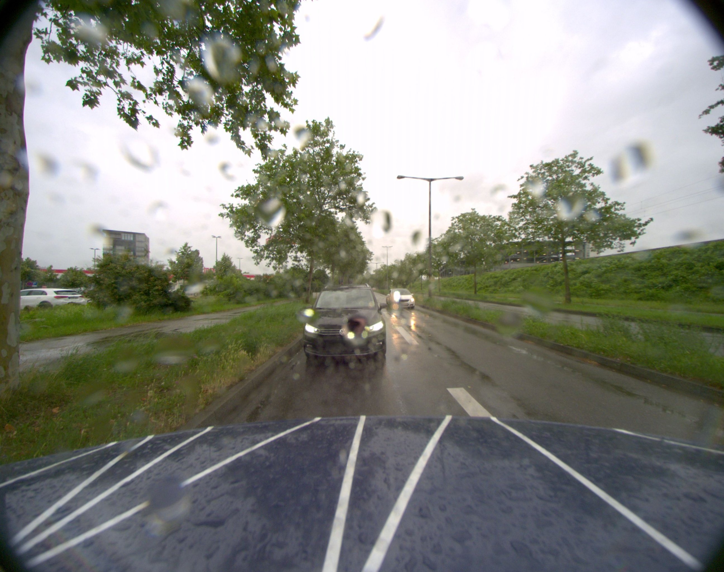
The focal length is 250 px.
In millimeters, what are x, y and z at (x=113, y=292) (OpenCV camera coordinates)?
(-12175, 171, 12366)

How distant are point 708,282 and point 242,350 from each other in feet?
109

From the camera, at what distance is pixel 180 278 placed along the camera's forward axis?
27.1 metres

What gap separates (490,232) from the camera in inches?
1254

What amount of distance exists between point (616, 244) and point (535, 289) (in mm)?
22318

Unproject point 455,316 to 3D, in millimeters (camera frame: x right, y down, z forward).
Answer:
(4426, 1297, 12150)

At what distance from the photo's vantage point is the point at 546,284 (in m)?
38.9

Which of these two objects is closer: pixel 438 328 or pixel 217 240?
pixel 438 328

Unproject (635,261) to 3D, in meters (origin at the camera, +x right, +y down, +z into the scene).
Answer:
(29.44, -2.96, 27.47)

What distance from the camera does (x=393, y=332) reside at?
9073 millimetres

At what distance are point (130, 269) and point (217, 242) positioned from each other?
146 ft

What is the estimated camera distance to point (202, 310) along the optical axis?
15880 mm

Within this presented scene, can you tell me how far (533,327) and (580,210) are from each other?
43.0ft

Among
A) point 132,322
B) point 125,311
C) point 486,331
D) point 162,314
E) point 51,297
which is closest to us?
point 486,331

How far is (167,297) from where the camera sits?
47.5 feet

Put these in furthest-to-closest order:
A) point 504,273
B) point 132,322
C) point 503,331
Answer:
1. point 504,273
2. point 132,322
3. point 503,331

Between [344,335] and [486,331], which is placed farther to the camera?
[486,331]

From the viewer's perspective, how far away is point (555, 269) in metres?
40.3

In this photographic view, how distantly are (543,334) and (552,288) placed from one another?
35458mm

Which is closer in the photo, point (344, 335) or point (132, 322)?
point (344, 335)

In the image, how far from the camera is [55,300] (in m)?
15.0

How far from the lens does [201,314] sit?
1525 centimetres

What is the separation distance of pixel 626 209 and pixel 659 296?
45.5 feet
